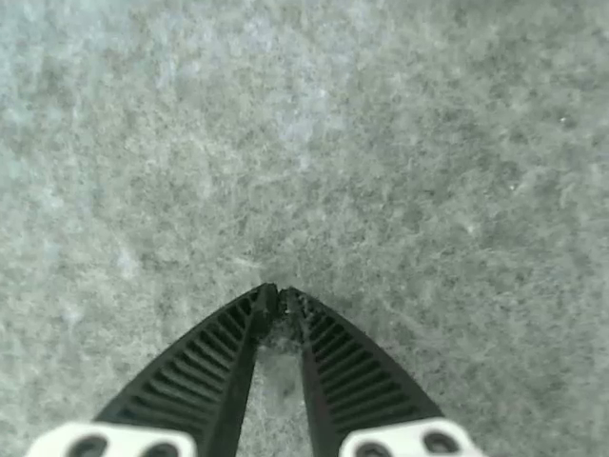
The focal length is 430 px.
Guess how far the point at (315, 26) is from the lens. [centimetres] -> Roughly 14.1 centimetres
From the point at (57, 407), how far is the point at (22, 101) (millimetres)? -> Roughly 108 millimetres
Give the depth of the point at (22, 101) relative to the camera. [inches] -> Roughly 5.9 inches
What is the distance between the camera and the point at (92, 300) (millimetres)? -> Roughly 151 millimetres
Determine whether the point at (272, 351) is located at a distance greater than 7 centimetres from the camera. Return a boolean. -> True
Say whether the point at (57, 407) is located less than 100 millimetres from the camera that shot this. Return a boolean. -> False
